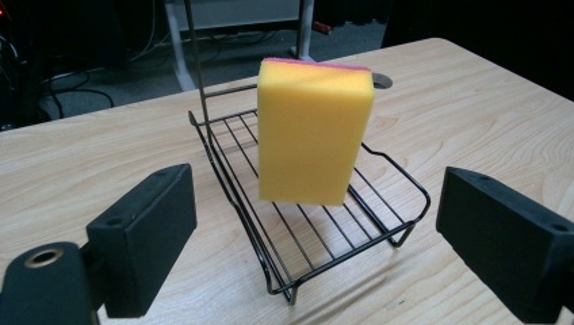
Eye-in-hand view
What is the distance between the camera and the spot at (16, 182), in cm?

About 28cm.

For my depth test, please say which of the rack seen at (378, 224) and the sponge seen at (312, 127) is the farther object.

The rack.

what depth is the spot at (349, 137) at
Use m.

About 0.19m.

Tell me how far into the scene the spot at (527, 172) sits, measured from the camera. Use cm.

About 34cm.

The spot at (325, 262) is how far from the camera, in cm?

About 25cm.

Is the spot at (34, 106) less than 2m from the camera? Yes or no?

Yes.

